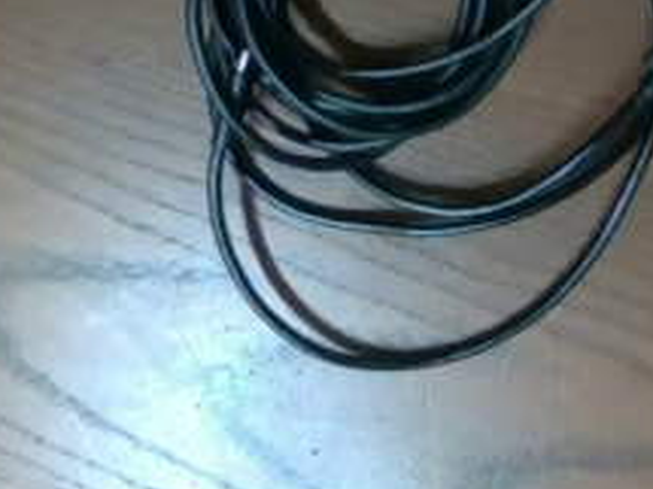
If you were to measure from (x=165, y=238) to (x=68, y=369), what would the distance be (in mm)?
61

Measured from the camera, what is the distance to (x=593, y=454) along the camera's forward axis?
1.074 ft

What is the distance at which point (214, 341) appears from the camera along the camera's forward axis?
33.7 cm

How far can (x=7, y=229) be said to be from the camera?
338 mm

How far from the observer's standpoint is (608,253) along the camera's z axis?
31.2cm

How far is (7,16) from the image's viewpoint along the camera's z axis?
1.053 ft

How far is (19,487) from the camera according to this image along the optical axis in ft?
1.18

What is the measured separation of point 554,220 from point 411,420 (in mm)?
82

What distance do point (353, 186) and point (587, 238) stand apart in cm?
7.5

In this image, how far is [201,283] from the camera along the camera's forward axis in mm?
333

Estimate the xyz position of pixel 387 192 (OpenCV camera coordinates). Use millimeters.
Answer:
(19, -16, 311)

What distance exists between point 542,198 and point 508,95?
33 mm

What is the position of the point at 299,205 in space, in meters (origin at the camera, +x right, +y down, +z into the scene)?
(-0.009, -0.013, 0.320)

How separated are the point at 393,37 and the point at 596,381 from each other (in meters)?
0.13

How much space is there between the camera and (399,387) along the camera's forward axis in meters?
0.33

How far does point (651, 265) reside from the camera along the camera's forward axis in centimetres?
31.1

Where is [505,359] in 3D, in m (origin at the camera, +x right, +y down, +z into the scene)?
(0.058, 0.037, 0.324)

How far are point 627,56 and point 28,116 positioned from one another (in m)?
0.19
